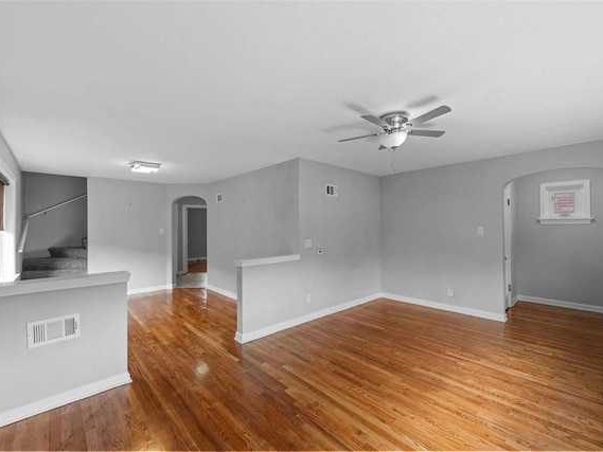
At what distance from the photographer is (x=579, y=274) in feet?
15.2

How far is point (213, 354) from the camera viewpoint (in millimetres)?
3287

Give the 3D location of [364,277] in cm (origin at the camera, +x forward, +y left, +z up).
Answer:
(529, -118, -97)

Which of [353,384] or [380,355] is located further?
[380,355]

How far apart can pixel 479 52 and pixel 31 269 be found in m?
7.22

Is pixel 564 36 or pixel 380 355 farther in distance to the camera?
pixel 380 355

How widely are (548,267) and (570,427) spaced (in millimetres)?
3930

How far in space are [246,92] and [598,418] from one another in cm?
356

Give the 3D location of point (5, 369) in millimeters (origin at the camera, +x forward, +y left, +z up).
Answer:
(2194, 2182, -1067)

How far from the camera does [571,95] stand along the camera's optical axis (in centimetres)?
217

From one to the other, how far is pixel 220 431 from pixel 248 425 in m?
0.19

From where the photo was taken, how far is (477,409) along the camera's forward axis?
2200mm

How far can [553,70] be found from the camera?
1.80 m

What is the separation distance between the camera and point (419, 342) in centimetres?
349

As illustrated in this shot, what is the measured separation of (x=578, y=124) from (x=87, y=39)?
13.5 feet

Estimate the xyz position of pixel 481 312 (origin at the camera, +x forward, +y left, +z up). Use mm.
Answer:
(4368, -2817, -1355)

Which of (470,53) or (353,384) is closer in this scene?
(470,53)

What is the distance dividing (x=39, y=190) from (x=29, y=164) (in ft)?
6.42

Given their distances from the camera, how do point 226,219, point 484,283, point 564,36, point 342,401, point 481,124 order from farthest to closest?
1. point 226,219
2. point 484,283
3. point 481,124
4. point 342,401
5. point 564,36

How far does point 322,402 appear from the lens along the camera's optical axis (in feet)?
7.64

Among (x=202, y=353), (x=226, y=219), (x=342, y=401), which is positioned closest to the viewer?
(x=342, y=401)

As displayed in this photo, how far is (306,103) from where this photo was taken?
2.34 meters

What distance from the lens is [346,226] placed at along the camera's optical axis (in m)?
4.92
